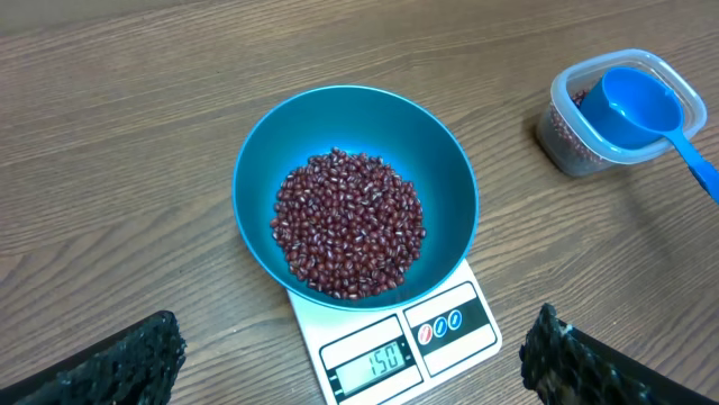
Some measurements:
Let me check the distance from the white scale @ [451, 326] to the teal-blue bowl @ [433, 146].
5.8 inches.
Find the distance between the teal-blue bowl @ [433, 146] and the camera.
11.4 inches.
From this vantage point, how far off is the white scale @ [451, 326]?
11.8 inches.
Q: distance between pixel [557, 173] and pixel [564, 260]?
4.0 inches.
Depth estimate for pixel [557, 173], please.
15.9 inches.
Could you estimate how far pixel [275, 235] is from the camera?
11.0 inches.
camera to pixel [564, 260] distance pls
14.2 inches.
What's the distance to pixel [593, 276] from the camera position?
14.1 inches.
